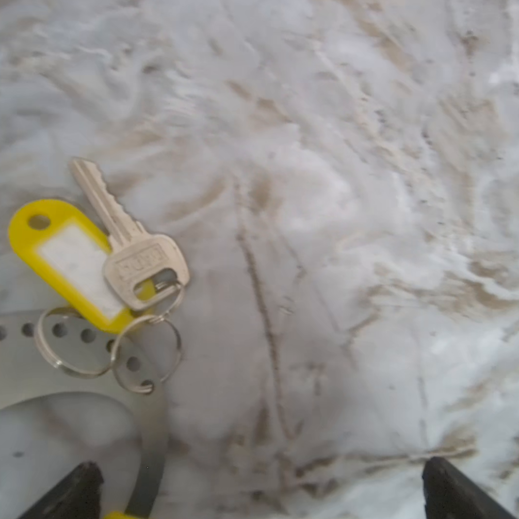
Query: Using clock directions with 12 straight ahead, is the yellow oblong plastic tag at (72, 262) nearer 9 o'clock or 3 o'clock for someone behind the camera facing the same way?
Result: 9 o'clock
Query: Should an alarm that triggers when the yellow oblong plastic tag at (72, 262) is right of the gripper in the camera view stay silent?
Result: yes
